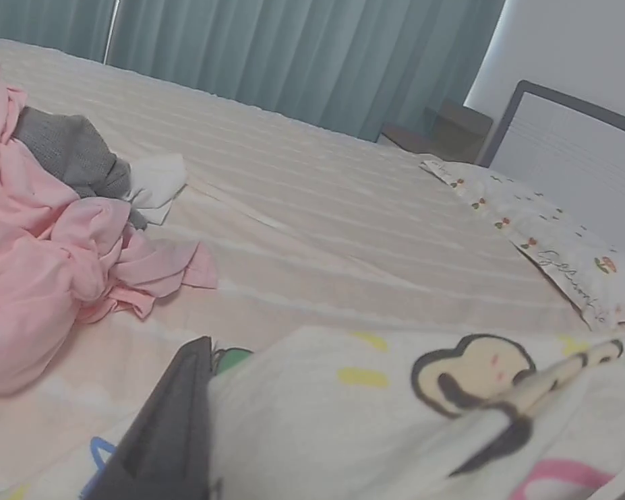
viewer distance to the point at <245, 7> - 1091 millimetres.
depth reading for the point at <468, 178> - 1045 millimetres.
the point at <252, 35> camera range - 1166 millimetres.
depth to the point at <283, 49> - 1234 millimetres.
